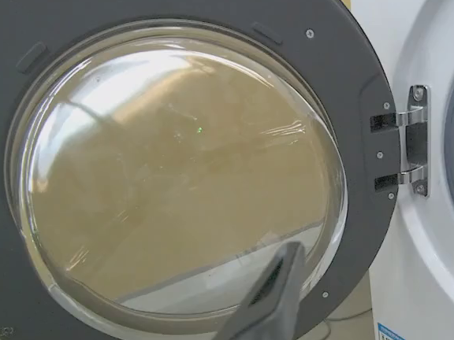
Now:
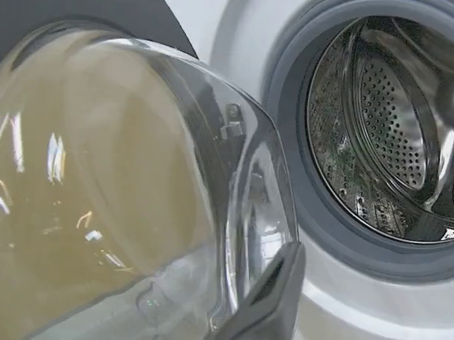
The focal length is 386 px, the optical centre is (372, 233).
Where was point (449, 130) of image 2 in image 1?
out of view
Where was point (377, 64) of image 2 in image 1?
out of view
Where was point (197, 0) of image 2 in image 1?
out of view
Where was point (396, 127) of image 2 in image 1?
out of view
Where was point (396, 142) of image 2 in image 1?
out of view
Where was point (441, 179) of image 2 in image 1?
out of view
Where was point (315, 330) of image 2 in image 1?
out of view
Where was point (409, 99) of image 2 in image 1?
out of view
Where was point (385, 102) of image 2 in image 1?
out of view
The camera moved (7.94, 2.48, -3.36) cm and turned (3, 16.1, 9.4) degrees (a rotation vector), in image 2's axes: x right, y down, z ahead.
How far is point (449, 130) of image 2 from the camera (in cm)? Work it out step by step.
Same point in image 1: out of view, so can't triangulate
Depth by eye ≈ 77.2 cm
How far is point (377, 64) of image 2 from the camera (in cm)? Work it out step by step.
Same point in image 1: out of view, so can't triangulate
Depth by eye ≈ 79.2 cm
